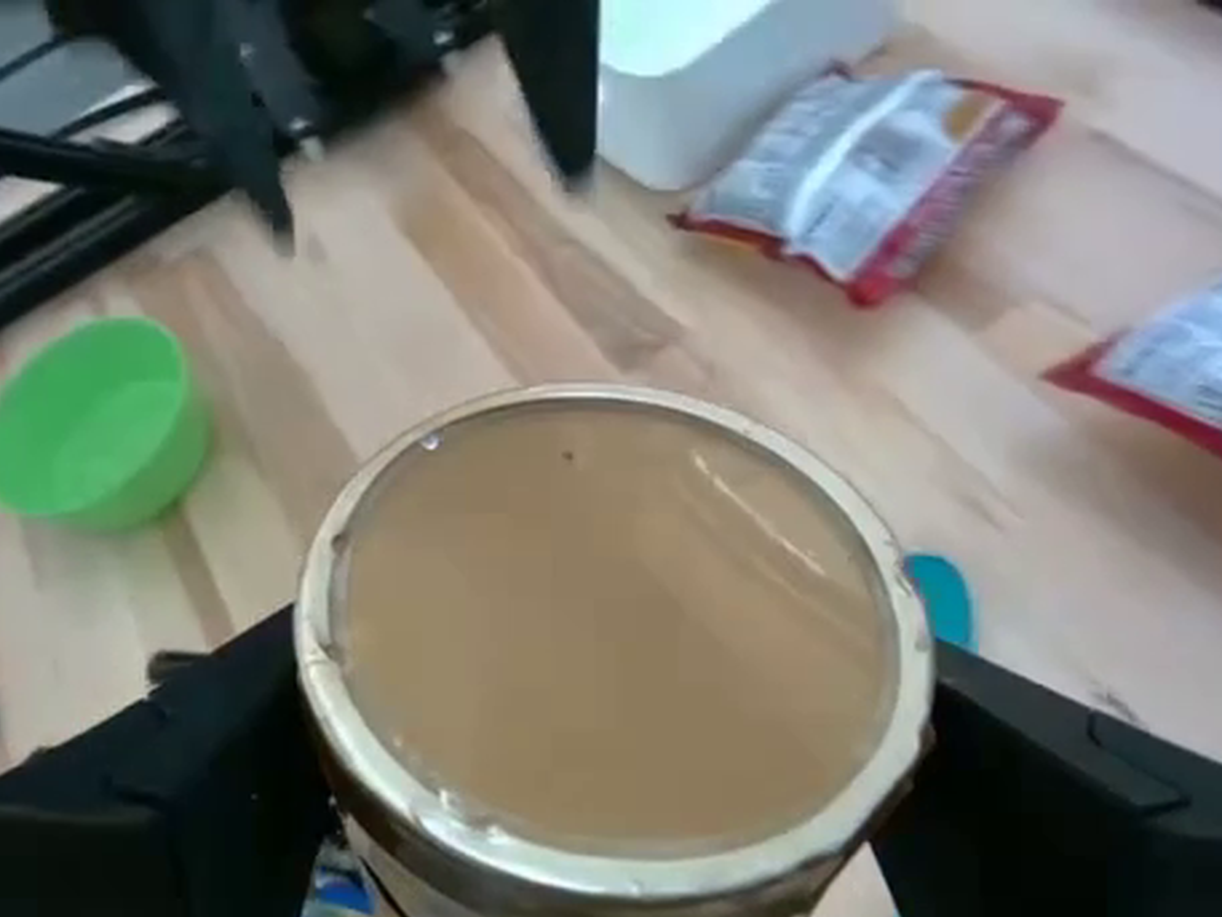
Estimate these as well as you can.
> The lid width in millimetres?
57 mm
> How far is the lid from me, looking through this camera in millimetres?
81 mm
